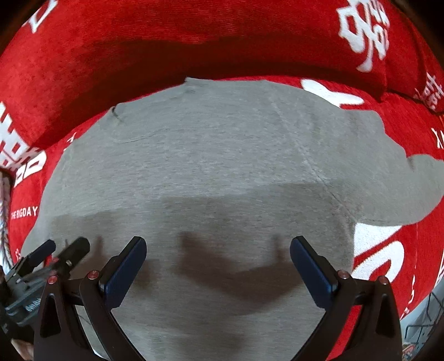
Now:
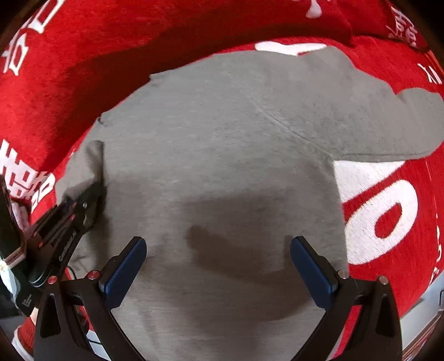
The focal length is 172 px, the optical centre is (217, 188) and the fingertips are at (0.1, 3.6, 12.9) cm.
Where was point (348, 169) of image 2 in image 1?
[361, 231]
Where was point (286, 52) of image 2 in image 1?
[331, 100]
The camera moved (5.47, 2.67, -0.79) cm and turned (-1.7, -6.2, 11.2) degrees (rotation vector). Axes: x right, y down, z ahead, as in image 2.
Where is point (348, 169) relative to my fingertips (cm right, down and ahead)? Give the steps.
Same point in image 1: (361, 231)
Lens distortion: too large to triangulate
Depth ≈ 12.2 cm
Right of the camera ≈ 11.8 cm
Down from the camera ≈ -1.7 cm
From the fingertips = (right, down, depth) - fingertips = (11.8, -1.7, 12.2) - (0.1, 3.6, 12.9) = (11.7, -5.3, -0.7) cm
Would the fingertips close on that exact spot? no
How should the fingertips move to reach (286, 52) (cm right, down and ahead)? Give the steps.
Same point in image 1: (331, 100)
Lens distortion: too large to triangulate
Depth ≈ 17.2 cm
Right of the camera ≈ 9.9 cm
Down from the camera ≈ -19.6 cm
From the fingertips = (right, down, depth) - fingertips = (9.9, -19.6, 17.2) - (0.1, 3.6, 12.9) = (9.8, -23.2, 4.3) cm
Would the fingertips close on that exact spot? no
